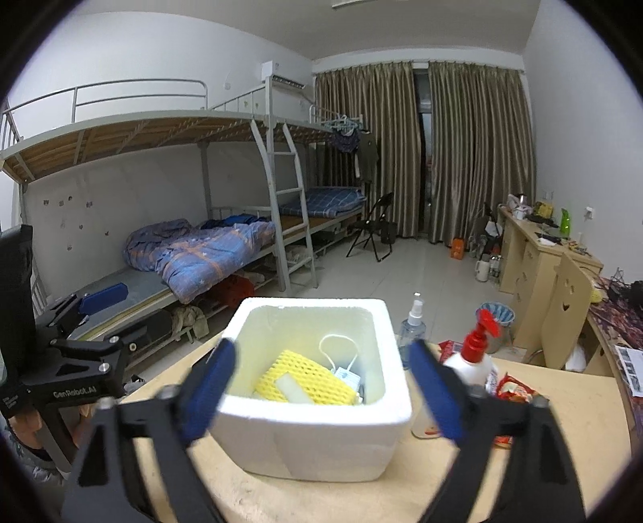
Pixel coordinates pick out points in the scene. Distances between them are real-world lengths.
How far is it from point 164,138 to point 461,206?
3406 millimetres

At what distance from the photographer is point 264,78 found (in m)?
2.36

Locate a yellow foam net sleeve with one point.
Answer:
[310, 378]

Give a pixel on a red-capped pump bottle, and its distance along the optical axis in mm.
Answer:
[474,358], 199 mm

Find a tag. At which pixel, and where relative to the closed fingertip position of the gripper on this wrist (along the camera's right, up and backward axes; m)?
[347,377], offset (0.029, -0.085, -0.143)

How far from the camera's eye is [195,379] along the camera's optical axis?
81mm

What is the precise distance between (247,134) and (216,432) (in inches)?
101.91

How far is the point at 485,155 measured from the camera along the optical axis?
94.31 inches

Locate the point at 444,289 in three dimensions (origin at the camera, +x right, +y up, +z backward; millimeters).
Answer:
(1122, -146, -2069)

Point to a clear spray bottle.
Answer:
[414,322]

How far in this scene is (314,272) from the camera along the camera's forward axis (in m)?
2.19

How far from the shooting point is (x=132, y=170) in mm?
1517

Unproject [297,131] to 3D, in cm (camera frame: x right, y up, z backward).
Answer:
(-24.7, 146.5, -222.9)

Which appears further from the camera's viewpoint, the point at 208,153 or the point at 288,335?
the point at 208,153

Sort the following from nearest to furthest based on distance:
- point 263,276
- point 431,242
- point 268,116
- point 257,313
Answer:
point 257,313 → point 268,116 → point 263,276 → point 431,242

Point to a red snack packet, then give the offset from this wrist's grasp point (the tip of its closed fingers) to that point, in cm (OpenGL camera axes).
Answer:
(515,392), offset (29.0, -14.3, -12.4)

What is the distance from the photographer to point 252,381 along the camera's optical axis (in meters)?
0.25

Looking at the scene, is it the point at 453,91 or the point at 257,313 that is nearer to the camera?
the point at 257,313

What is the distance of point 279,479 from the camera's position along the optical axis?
8.53 inches

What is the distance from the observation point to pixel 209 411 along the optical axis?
0.07 meters

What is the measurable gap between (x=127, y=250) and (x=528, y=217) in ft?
11.84

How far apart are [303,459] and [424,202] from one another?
12.022 feet
